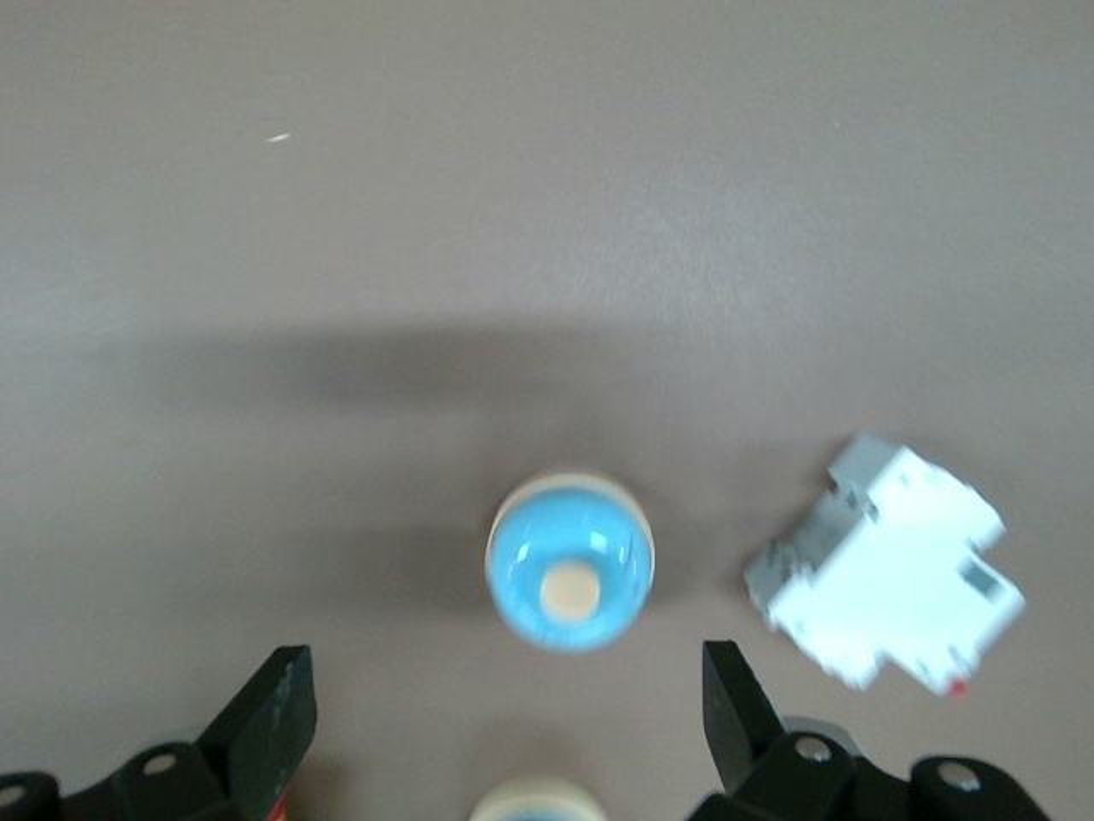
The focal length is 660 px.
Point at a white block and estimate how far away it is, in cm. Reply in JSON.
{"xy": [889, 565], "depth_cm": 22.2}
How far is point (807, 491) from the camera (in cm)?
25.4
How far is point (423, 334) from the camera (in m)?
0.250
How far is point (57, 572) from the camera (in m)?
0.266
